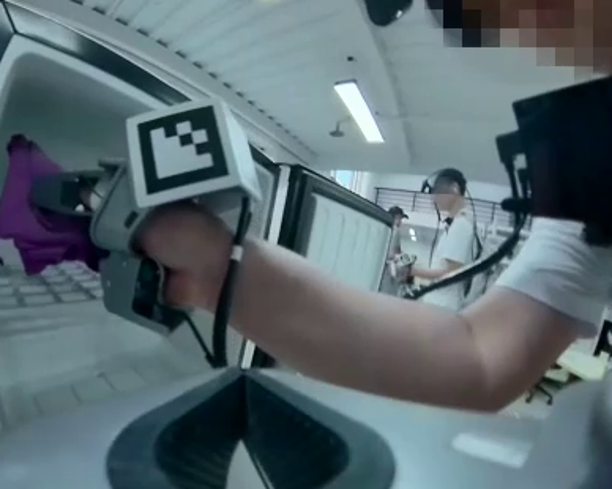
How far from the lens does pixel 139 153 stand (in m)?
0.118

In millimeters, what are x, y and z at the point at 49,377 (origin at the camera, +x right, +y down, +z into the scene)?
(-378, 211, 197)

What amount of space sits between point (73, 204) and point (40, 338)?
279mm

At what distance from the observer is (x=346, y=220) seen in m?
0.479

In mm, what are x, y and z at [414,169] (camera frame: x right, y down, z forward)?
(1786, -1202, 3888)

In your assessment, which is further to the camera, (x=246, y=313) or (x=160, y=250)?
(x=246, y=313)

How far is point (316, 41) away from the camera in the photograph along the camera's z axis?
1745mm

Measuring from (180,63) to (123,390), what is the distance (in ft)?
9.277

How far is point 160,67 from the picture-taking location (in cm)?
174.3

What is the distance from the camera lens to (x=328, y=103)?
2.735 meters

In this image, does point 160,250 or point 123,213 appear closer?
point 123,213

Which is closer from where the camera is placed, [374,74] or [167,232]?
[167,232]

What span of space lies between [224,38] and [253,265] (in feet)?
8.157

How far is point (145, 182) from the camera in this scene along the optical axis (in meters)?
0.118

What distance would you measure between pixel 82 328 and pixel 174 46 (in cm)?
267.8

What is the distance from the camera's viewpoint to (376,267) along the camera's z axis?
0.616 m

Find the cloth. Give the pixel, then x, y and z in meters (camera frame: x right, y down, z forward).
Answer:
[27,220], at (-0.226, -0.025, 0.112)

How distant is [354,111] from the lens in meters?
2.233
